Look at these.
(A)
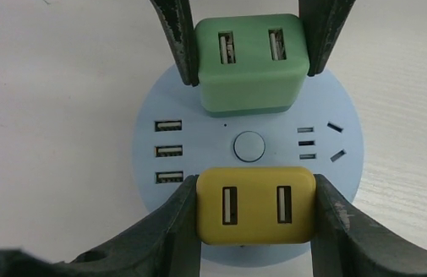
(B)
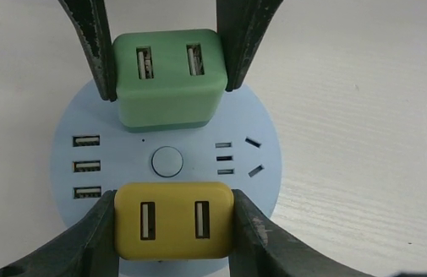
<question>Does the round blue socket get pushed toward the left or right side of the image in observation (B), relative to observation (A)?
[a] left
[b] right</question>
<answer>a</answer>
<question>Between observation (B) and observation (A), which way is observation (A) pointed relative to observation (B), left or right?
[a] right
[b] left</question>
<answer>b</answer>
